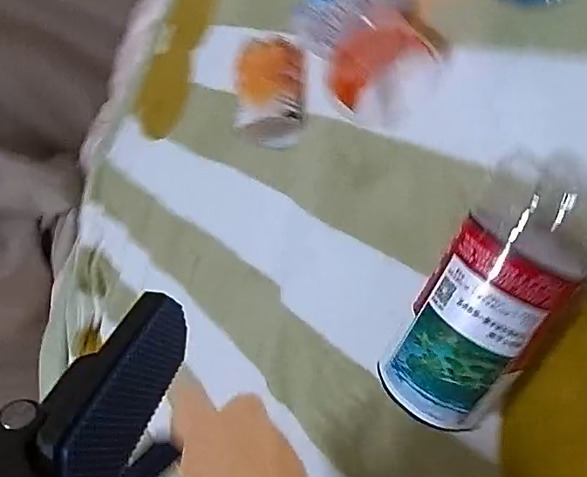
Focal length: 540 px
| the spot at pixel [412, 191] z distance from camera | 0.324 m. |
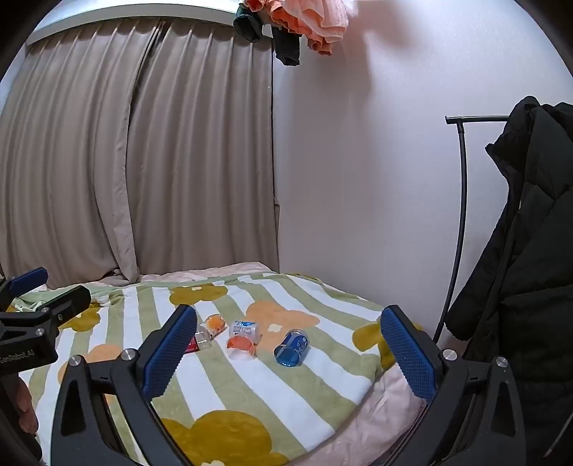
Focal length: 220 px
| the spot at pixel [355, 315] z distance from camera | 0.671 m. |
